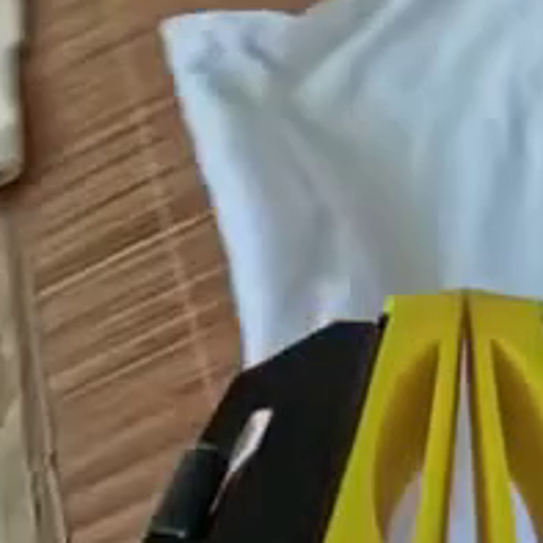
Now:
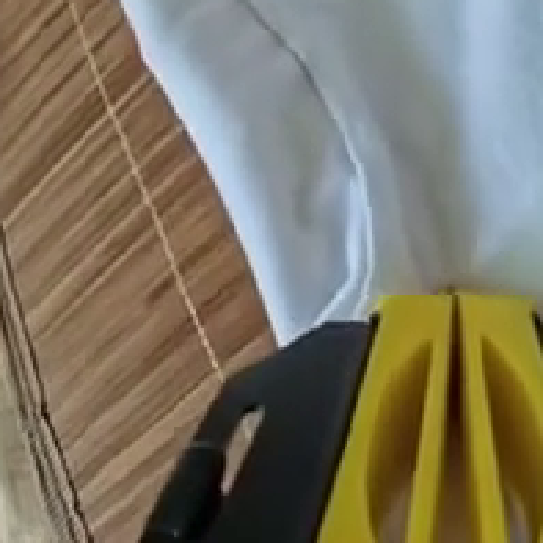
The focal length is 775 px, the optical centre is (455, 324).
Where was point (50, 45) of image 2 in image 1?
[116, 156]
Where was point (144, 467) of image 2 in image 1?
[143, 527]
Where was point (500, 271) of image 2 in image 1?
hidden
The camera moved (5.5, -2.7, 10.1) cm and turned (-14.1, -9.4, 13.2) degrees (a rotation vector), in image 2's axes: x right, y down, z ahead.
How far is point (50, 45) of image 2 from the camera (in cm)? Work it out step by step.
Match in image 1: (116, 156)
Lens distortion: too large to triangulate
Depth ≈ 44.7 cm
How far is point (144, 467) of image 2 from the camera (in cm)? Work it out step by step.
Match in image 1: (143, 527)
Lens distortion: too large to triangulate
Depth ≈ 32.5 cm
